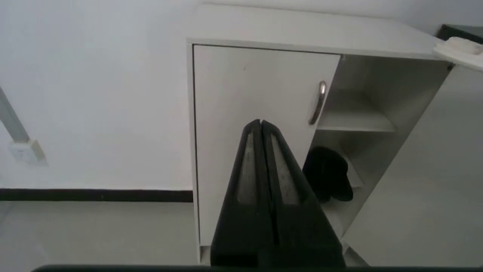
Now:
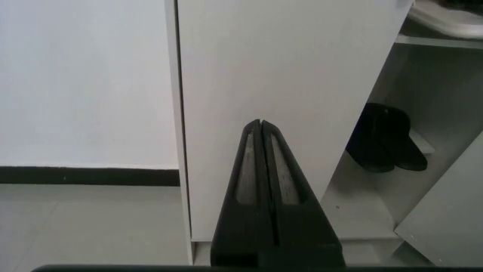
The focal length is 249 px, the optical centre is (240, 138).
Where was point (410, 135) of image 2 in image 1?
[347, 174]
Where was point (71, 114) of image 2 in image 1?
[112, 154]
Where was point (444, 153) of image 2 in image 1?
[366, 187]
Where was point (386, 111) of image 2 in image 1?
[332, 157]
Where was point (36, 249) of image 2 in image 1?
[90, 250]
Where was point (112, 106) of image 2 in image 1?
[143, 148]
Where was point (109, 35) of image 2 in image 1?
[145, 106]
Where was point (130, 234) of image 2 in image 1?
[155, 238]
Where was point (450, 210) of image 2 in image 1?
[369, 223]
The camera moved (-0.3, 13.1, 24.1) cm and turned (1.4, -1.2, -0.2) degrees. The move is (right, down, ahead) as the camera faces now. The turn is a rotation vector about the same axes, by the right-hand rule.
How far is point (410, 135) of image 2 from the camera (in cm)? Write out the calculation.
In image 1: (347, 174)
Lens distortion: small
With the camera's turn undone = (347, 174) rotated by (-1.4, 1.2, 0.2) degrees = (354, 181)
Disparity in x = 354 - 410 = -56 px
Pixels from centre = 354 - 240 = 114 px
Depth = (focal length * move right - pixels from centre * move ahead) / disparity = (249 * (-0.3) - 114 * 24.1) / (-56) = (-74.7 - 2747.4) / (-56) = -2822.1 / (-56) = 50.4 cm
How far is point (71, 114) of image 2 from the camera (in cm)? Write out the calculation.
In image 1: (112, 154)
Lens distortion: small
With the camera's turn undone = (112, 154) rotated by (-1.4, 1.2, 0.2) degrees = (118, 159)
Disparity in x = 118 - 71 = 47 px
Pixels from centre = 118 - 240 = -122 px
Depth = (focal length * move right - pixels from centre * move ahead) / disparity = (249 * (-0.3) - (-122) * 24.1) / 47 = (-74.7 - (-2940.2)) / 47 = 2865.5 / 47 = 61.0 cm
